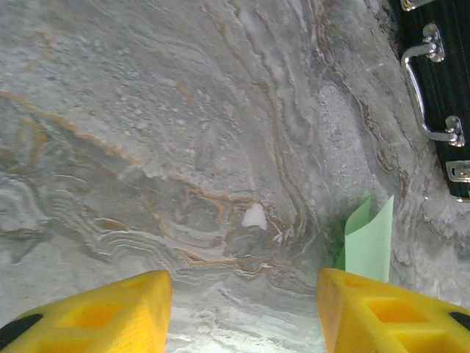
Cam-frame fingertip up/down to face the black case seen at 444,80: up
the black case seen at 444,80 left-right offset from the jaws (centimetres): right by 20
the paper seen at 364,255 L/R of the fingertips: right
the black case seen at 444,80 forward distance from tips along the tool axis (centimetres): 23
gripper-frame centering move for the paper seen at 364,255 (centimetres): right by 11, then down by 11
